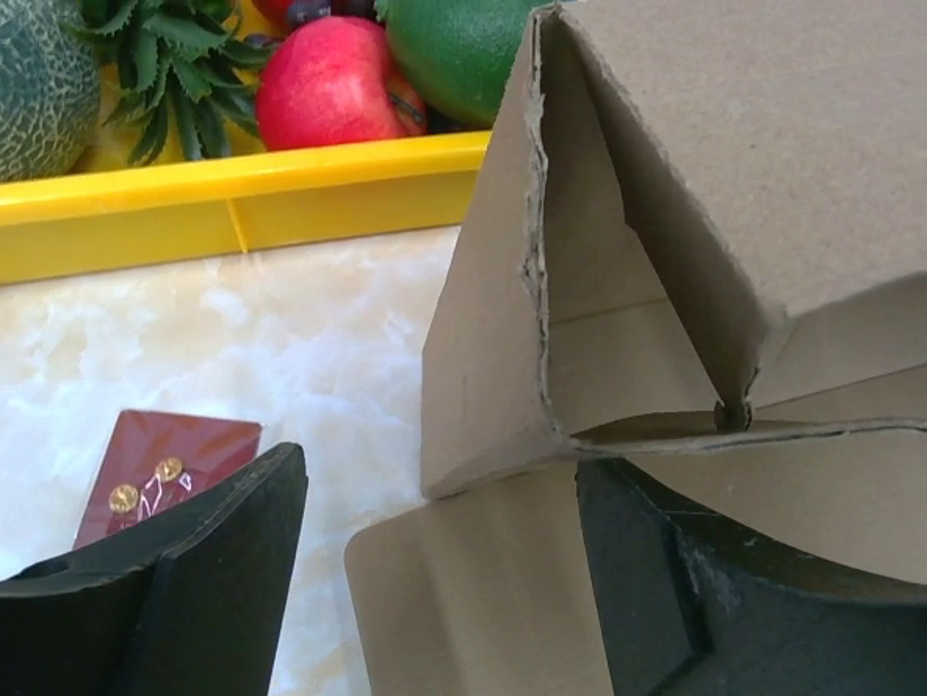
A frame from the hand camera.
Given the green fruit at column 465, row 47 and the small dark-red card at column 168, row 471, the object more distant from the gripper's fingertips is the green fruit.
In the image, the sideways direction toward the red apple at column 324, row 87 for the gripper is left.
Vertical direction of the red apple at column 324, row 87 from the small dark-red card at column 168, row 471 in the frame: up
